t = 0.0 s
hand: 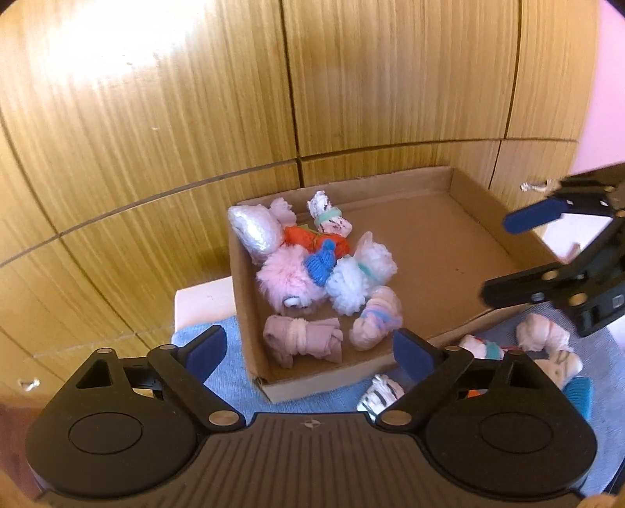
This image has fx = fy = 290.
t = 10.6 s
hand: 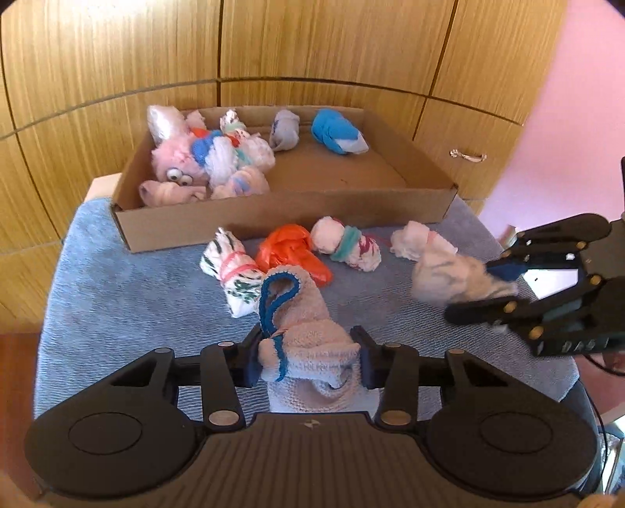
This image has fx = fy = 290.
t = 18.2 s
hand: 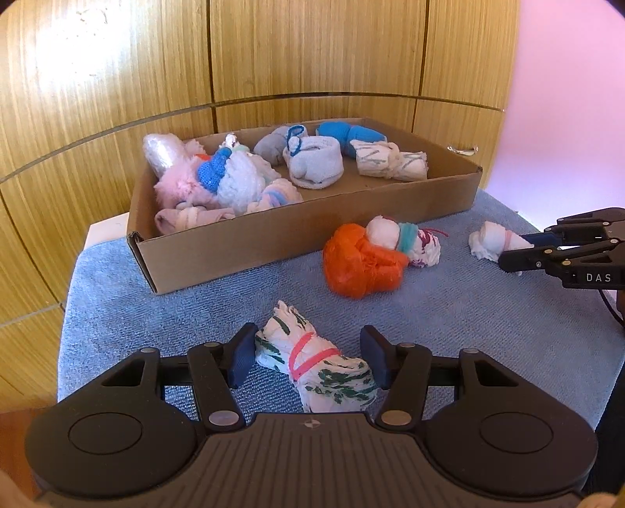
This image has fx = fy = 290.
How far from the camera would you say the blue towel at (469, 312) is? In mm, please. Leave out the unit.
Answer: 183
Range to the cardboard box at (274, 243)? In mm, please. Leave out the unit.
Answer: 202
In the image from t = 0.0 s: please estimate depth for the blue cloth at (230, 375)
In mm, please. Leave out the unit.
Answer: 236
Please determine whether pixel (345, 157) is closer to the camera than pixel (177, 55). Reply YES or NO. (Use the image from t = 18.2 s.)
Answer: NO
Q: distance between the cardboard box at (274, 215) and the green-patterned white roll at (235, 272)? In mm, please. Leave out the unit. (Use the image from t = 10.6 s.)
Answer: 62
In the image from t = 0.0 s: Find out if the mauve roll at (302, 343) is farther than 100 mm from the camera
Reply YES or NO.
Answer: YES
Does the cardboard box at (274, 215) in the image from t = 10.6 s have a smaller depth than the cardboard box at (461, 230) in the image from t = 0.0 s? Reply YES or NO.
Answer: YES
